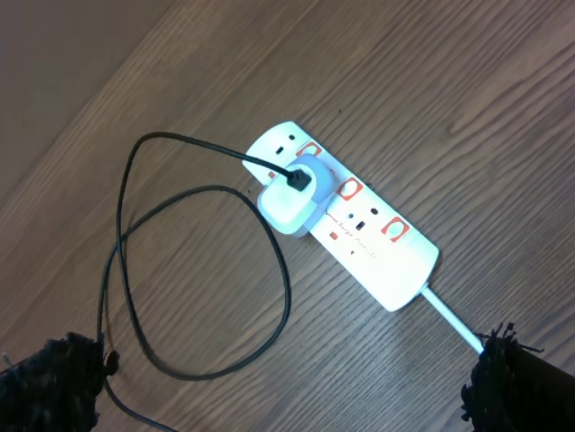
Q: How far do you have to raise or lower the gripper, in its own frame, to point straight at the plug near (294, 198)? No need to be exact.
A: You'd move 5 centimeters down.
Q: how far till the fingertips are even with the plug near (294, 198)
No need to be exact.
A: I'd say 23 centimeters.
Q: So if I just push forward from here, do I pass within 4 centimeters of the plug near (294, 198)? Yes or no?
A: No.
